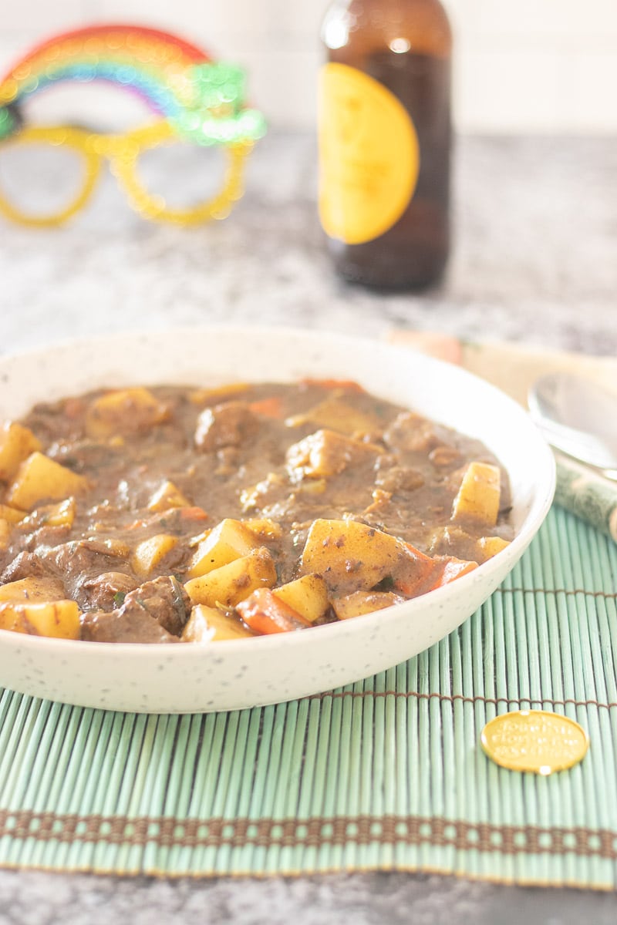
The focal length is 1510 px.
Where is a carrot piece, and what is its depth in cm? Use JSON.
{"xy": [269, 613], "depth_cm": 45.0}
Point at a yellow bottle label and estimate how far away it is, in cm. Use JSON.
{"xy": [363, 156], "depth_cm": 72.4}
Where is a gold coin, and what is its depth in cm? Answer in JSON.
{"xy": [534, 741], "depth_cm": 44.1}
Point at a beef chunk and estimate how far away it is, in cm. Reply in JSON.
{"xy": [142, 615], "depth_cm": 44.8}
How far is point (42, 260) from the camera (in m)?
0.860
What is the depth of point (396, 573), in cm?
47.5
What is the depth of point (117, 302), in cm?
79.4
